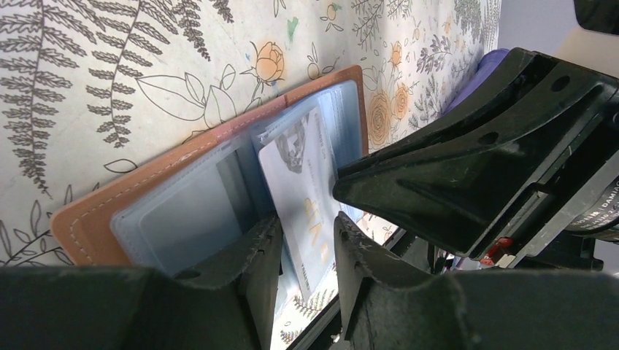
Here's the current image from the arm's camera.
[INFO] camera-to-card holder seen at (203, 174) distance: 0.117 m.
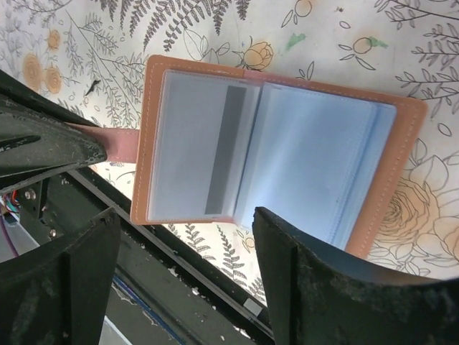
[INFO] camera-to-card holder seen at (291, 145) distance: 0.181 m.
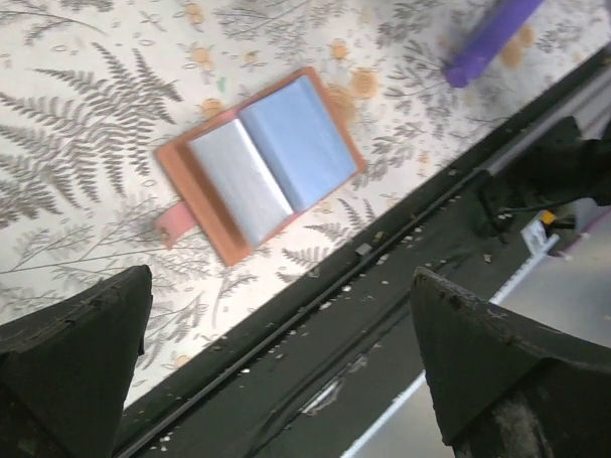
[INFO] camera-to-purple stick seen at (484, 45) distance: 0.445 m.
